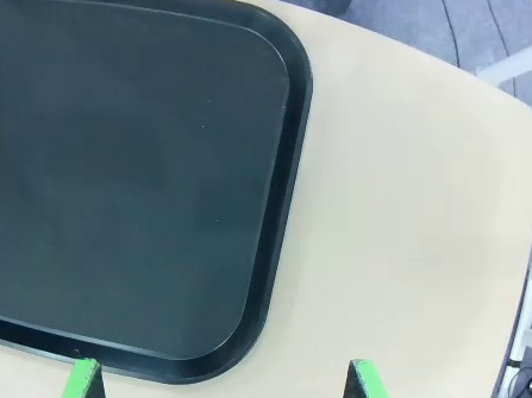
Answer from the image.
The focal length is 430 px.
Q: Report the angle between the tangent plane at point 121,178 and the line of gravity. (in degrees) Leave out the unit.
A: 90
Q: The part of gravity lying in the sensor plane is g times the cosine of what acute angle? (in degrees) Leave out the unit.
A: 80
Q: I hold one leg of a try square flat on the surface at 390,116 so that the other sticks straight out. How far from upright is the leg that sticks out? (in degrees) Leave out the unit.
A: 0
